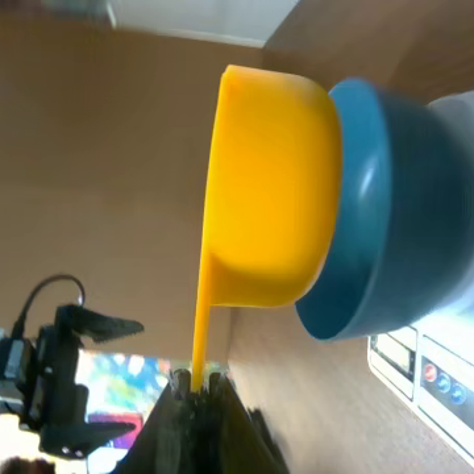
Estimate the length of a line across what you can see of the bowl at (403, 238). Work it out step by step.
Real size ≈ 12.9 cm
Edges: (375, 333), (413, 103)
Size in pixels = √((413 - 375)² + (333 - 103)²) = 233 px
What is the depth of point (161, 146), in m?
1.058
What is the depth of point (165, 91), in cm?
104.0
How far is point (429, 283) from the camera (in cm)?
22.2
